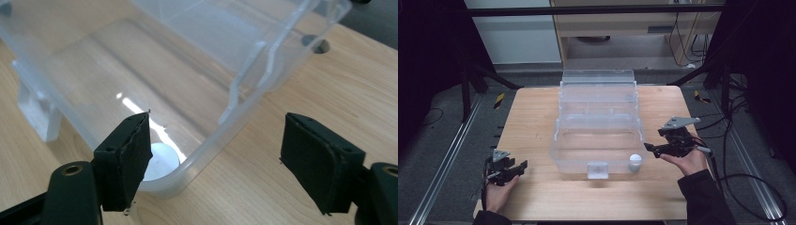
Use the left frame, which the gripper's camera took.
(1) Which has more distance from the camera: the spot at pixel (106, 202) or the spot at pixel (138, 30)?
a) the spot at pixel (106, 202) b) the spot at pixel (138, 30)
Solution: b
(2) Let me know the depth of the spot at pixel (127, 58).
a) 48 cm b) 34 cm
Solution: b
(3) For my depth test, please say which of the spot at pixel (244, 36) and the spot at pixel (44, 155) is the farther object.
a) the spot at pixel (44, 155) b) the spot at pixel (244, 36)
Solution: b
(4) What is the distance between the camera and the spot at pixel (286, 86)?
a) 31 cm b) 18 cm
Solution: a
